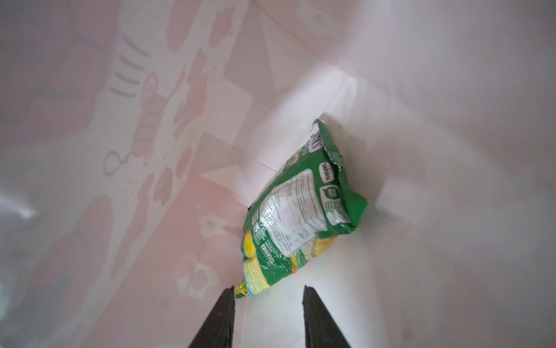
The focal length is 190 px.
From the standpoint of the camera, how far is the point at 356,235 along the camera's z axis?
17.5 cm

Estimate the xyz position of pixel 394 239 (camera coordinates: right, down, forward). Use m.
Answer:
(0.099, 0.039, 0.152)

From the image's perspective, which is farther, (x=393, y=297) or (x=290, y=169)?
(x=290, y=169)

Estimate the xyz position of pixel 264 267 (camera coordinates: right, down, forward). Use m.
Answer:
(-0.003, 0.081, 0.210)

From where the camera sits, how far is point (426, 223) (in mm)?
138

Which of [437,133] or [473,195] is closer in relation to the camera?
[473,195]

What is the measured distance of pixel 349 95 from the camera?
0.680 ft

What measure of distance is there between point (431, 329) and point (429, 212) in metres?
0.071

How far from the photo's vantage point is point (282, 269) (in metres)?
0.204

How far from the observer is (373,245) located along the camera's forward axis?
163 millimetres

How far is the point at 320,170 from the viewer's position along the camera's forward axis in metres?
0.172

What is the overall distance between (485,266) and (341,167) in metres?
0.103

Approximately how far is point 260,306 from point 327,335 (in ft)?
0.713

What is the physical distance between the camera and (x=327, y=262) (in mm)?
193

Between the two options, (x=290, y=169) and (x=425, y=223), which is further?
(x=290, y=169)

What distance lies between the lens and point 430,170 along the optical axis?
143mm

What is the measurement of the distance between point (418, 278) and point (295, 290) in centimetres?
12.0
